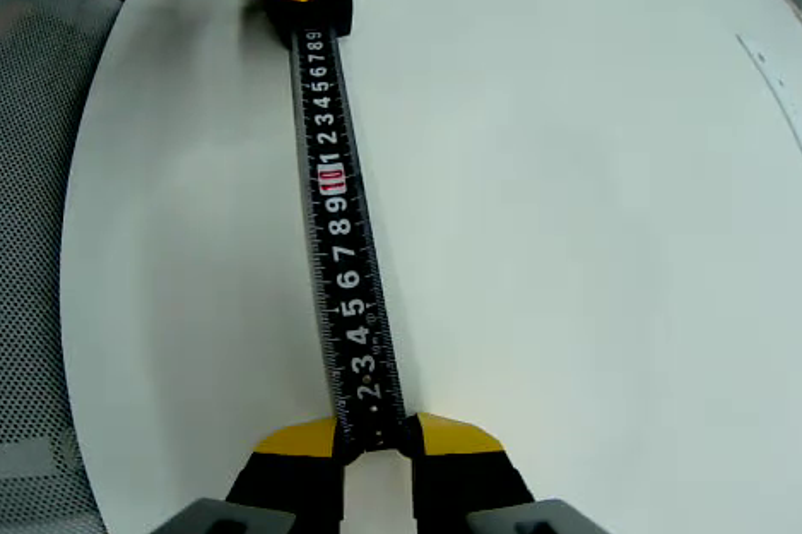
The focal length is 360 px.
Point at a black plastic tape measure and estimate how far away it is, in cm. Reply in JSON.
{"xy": [359, 355], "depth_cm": 11.5}
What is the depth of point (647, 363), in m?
0.121
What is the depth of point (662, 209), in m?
0.138
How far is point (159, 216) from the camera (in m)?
0.152
